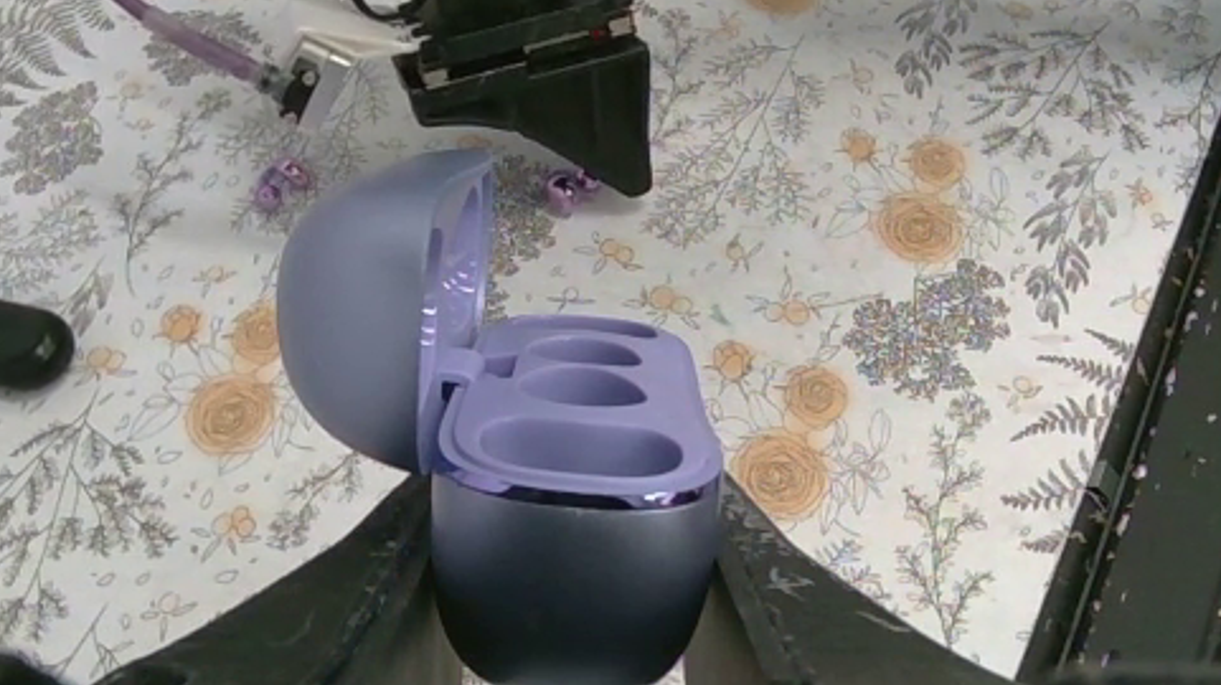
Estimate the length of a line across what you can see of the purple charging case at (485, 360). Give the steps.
Actual size ≈ 6.2 cm
Edges: (370, 175), (674, 664)
Size in the image = √((674 − 370)² + (664 − 175)²) = 576 px
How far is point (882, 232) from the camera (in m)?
0.52
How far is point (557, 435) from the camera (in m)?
0.10
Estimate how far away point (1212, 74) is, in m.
0.56
